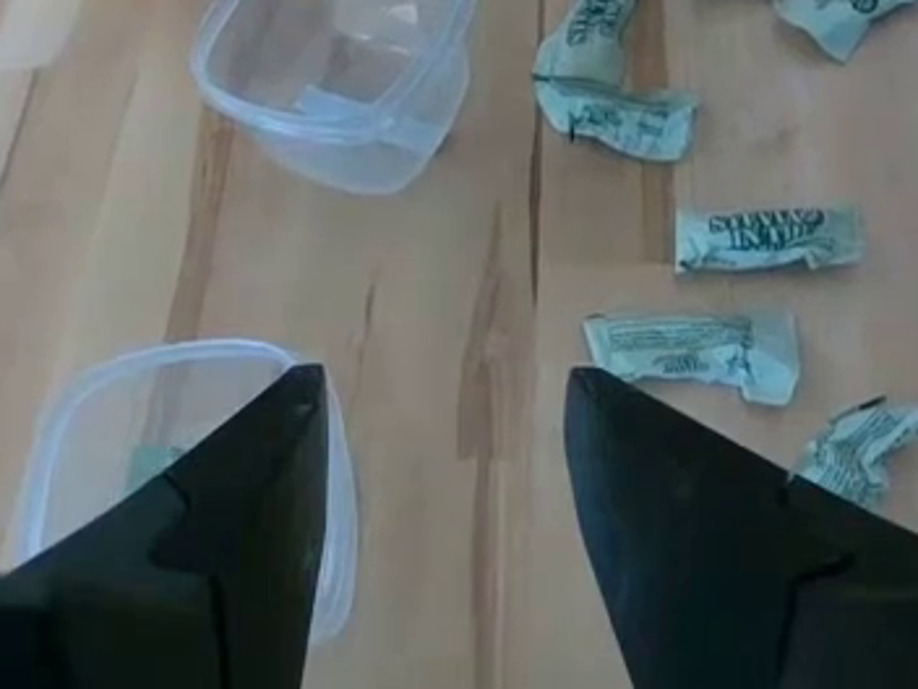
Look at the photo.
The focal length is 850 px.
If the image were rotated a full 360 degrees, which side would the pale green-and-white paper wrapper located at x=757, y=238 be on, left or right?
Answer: right
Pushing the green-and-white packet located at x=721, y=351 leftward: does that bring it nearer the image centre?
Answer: yes
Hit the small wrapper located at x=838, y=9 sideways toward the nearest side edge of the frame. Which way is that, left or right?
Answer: right
